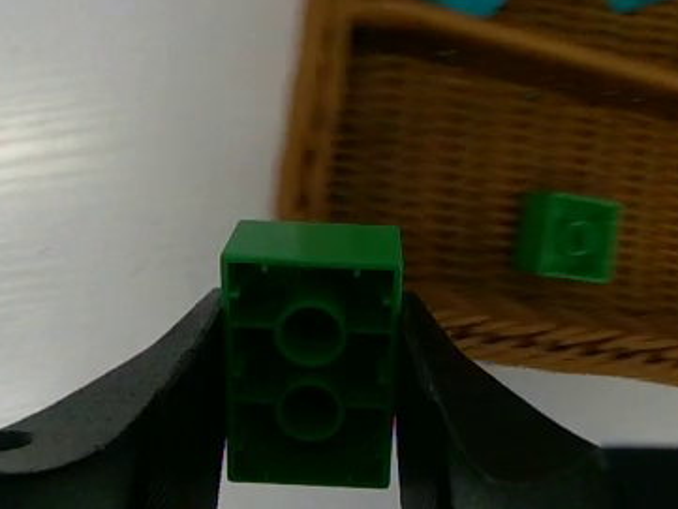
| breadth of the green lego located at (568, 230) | 3.5 centimetres. |
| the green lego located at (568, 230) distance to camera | 27.5 centimetres. |
